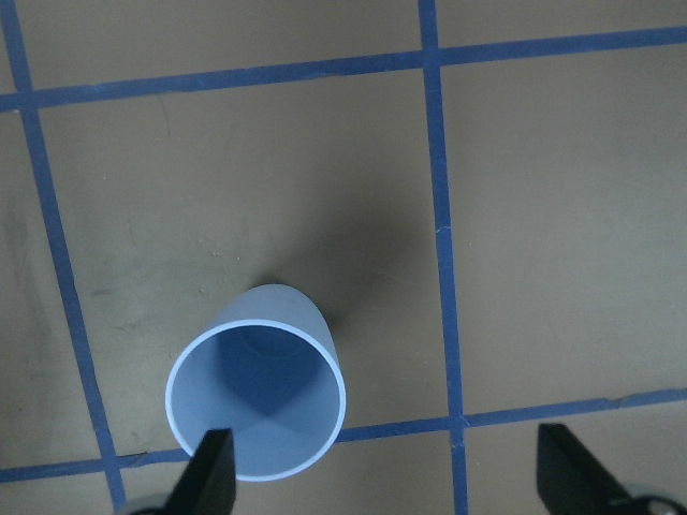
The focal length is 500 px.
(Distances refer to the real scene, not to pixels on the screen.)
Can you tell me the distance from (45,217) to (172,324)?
98 millimetres

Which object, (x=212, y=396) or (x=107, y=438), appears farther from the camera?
(x=107, y=438)

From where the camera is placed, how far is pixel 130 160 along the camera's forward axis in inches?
11.58

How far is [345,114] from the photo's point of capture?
29.5 cm

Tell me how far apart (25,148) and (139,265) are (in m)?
0.09

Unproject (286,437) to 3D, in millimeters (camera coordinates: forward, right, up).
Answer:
(254, -30, -92)

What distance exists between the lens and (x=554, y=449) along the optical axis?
0.436 ft

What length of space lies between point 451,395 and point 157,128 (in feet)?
0.82

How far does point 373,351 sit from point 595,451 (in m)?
0.18

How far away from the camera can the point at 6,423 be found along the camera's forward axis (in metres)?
0.33

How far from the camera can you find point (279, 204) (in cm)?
30.4

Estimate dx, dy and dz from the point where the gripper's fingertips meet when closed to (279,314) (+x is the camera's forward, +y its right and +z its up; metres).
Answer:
(0.068, -0.042, 0.031)

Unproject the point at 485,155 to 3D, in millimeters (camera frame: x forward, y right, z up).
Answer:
(304, 85, 62)

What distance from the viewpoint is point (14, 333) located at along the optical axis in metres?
0.31

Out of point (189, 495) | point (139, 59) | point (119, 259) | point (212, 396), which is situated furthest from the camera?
point (119, 259)

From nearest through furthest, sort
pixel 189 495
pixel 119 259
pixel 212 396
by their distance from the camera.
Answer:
pixel 189 495 → pixel 212 396 → pixel 119 259

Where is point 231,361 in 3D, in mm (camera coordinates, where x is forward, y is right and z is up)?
(297, -68, -62)

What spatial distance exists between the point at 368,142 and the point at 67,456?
287 millimetres

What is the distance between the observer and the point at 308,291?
0.32 metres

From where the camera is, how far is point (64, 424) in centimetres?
32.8

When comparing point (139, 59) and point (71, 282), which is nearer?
point (139, 59)

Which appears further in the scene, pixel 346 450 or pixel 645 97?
pixel 346 450

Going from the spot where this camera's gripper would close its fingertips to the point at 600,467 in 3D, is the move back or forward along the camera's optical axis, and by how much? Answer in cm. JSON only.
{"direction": "back", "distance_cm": 4.2}

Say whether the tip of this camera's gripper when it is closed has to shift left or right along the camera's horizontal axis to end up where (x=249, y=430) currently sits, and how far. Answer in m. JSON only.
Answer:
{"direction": "left", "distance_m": 0.062}

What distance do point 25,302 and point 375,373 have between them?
0.739 ft

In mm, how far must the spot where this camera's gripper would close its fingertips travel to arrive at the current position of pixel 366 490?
217

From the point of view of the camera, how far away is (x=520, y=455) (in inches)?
13.75
